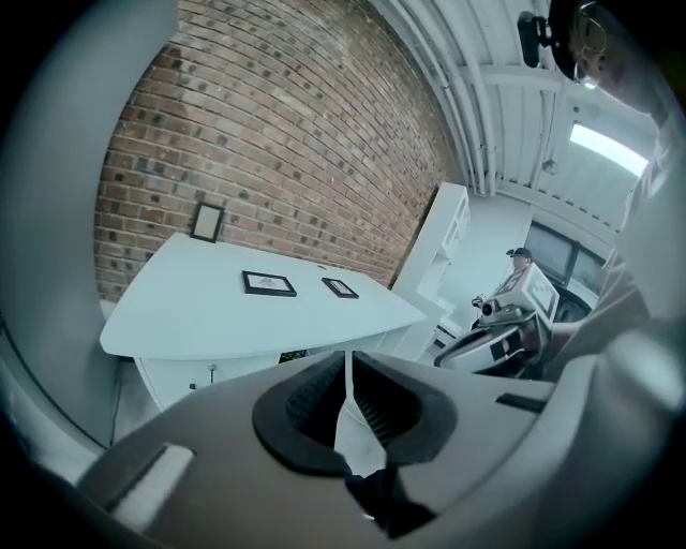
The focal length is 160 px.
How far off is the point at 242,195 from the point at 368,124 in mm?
810

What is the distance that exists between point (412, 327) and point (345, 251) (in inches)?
39.33

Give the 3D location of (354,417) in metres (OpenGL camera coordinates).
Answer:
(0.051, -0.895, -0.809)

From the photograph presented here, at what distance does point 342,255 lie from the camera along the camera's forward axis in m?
1.120

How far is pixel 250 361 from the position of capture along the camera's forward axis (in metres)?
0.320

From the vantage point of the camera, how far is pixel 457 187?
132.5cm

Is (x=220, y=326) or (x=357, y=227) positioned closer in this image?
(x=220, y=326)

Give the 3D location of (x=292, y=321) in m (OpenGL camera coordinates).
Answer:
(-0.130, -0.116, -0.373)

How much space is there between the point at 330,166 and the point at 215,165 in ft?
1.791

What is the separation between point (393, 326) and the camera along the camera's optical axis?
589mm

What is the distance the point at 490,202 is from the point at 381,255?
2324mm

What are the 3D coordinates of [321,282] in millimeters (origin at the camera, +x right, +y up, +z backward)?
(-109, -42, -707)

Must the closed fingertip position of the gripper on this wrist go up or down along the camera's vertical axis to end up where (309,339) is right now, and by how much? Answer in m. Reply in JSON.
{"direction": "down", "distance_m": 0.093}

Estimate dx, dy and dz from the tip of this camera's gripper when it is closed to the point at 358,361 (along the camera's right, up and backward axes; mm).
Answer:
(0, -4, 14)

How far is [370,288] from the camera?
37.25 inches

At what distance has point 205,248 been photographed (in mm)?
490

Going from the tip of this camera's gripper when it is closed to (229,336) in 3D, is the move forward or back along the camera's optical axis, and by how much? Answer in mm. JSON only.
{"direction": "forward", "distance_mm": 136}

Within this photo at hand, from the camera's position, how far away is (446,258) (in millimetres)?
1816

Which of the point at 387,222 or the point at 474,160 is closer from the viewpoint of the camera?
the point at 387,222

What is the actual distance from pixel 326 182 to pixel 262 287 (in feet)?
2.178

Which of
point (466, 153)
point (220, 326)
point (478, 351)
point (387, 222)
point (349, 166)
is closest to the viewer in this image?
point (478, 351)

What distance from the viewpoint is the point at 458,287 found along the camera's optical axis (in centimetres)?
223.3

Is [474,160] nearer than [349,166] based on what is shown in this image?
No

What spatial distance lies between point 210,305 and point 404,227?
152.3cm

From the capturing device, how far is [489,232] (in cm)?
201.9

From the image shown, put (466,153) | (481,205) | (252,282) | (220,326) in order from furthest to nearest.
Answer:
(481,205)
(466,153)
(252,282)
(220,326)

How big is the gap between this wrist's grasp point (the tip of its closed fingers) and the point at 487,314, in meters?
0.216
